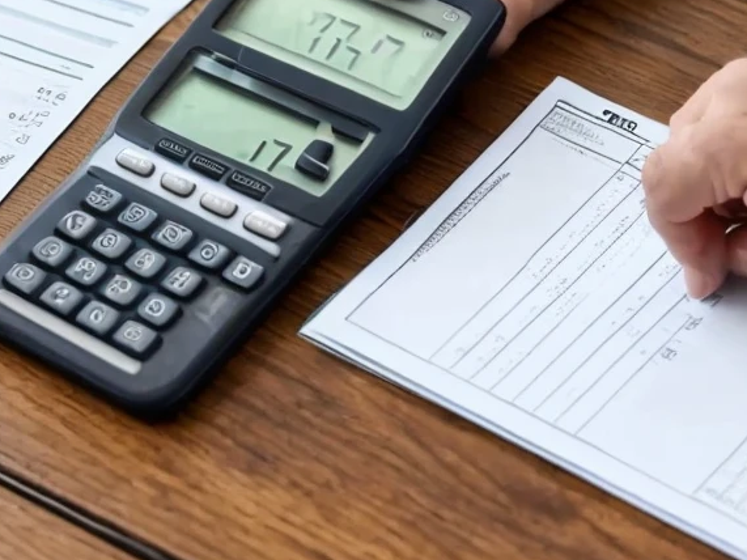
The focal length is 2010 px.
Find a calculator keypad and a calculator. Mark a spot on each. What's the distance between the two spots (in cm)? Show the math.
Calculator keypad: pixel (126, 270), depth ~ 70.4 cm
Calculator: pixel (230, 168), depth ~ 73.4 cm
Difference across the image ~ 4.8 cm
Depth difference = 73.4 - 70.4 = 3.0 cm
Total distance = sqrt(difference across the image**2 + depth difference**2) = sqrt(4.8**2 + 3.0**2) = 5.7 cm
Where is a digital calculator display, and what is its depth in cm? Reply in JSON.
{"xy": [343, 25], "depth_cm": 77.0}
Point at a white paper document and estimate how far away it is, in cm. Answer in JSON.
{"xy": [657, 357], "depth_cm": 69.5}
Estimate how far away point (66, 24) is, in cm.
82.4
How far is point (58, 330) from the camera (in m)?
0.692
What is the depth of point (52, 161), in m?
0.771
